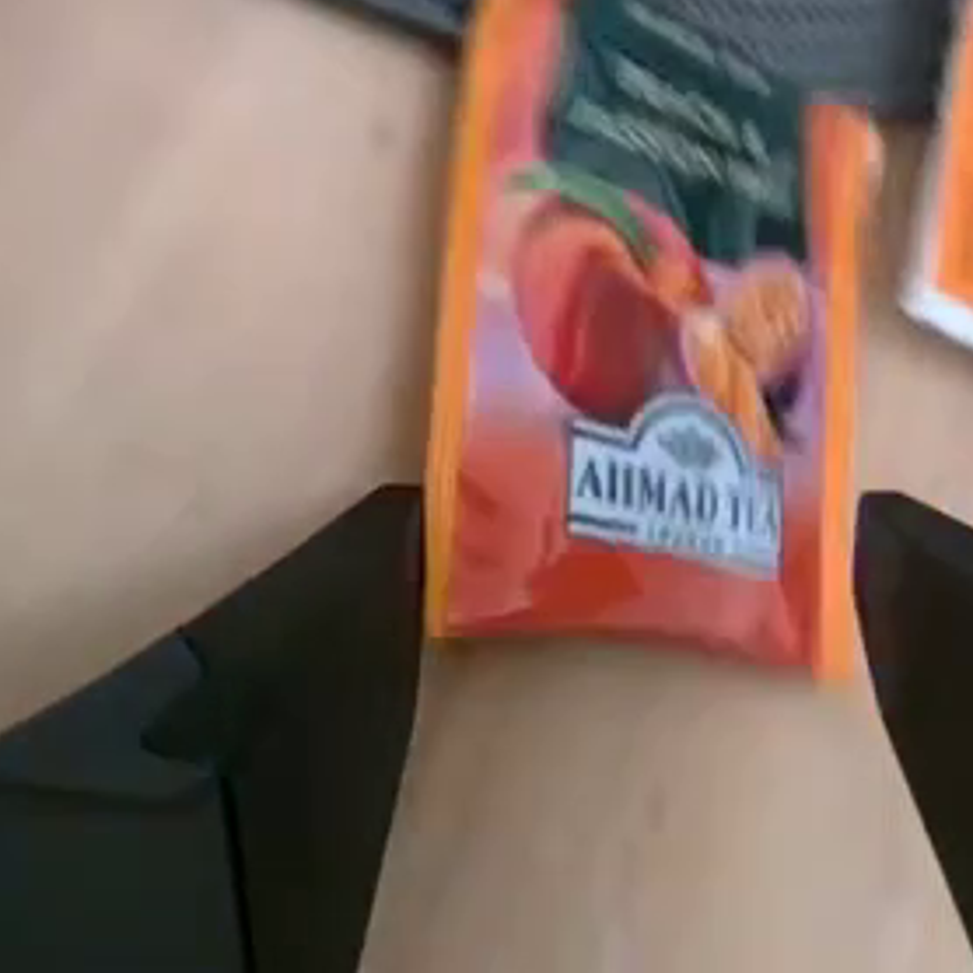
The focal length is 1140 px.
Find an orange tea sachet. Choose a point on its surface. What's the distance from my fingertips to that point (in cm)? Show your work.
Where the fingertips would meet: pixel (646, 551), depth ≈ 11.0 cm
Orange tea sachet: pixel (638, 470), depth ≈ 10.3 cm
Ahead = object depth - fingertip depth = 10.3 - 11.0 = -0.7 cm
Right of the fingertips ≈ -0.1 cm
Down from the fingertips ≈ -0.8 cm
Straight-line distance = √(ahead² + right² + down²) = √((-0.7)² + (-0.1)² + (-0.8)²) = 1.1 cm
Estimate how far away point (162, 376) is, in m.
0.083
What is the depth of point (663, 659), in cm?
10.6
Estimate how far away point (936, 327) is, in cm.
13.5
